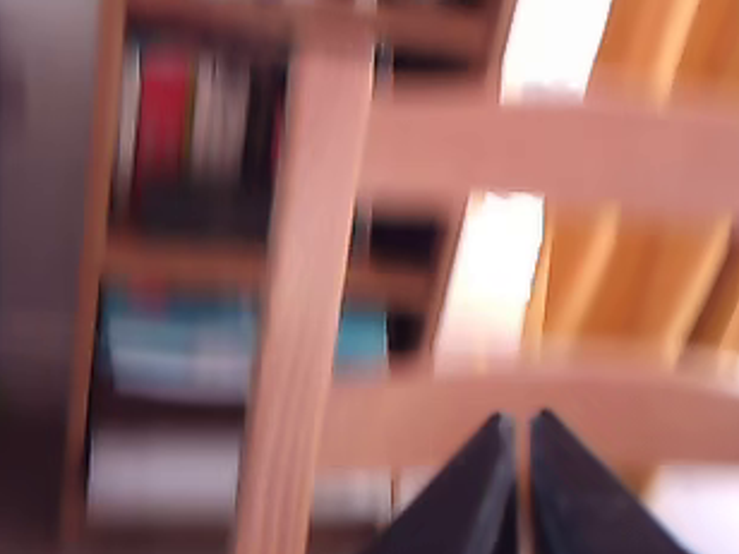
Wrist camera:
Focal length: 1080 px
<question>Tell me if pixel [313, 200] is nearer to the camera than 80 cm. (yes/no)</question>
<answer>Yes.</answer>
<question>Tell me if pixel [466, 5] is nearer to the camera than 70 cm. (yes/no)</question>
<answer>No.</answer>
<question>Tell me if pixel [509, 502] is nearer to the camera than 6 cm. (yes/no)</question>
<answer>No.</answer>
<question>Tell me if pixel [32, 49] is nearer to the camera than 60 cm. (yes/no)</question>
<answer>No.</answer>
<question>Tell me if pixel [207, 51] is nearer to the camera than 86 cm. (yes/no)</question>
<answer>No.</answer>
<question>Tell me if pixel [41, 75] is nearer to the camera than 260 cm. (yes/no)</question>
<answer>Yes.</answer>
